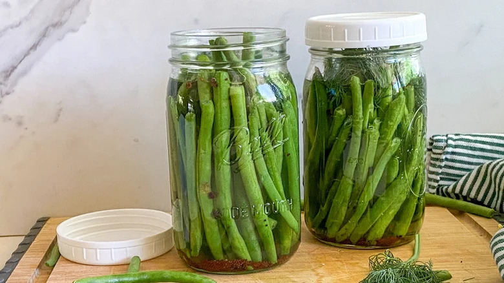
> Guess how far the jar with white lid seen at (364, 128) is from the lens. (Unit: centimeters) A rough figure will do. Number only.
70
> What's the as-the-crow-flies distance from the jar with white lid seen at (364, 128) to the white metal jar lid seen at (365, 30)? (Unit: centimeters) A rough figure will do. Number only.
7
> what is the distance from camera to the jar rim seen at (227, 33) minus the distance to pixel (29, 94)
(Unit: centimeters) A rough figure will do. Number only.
-11
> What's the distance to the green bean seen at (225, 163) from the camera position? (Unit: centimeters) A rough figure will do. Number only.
67
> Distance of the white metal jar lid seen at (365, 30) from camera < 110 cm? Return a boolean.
true
